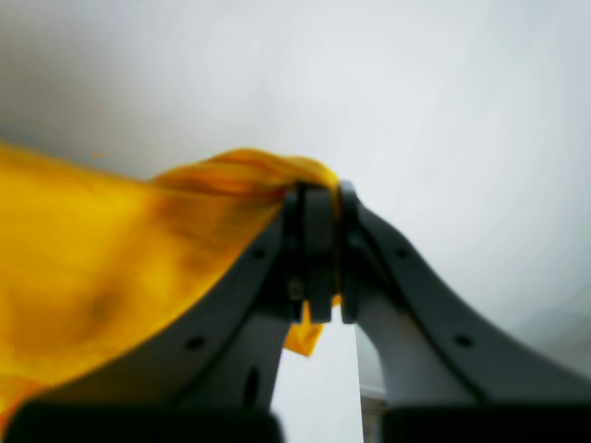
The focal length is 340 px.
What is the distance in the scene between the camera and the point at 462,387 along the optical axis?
0.047m

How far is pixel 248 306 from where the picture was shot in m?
0.069

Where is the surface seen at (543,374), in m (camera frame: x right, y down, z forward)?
(0.037, 0.023, 0.047)

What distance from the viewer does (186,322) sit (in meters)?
0.066

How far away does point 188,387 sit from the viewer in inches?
2.00

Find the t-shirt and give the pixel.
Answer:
[58,246]

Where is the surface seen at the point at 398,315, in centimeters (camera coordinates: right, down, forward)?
(2.1, 1.9, 6.8)

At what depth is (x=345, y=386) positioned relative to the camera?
2.232 ft

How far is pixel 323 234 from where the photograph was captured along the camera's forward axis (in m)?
0.096

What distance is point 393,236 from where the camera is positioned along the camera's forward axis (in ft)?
0.284

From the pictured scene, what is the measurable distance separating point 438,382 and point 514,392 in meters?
0.012

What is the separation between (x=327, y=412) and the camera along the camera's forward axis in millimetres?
632
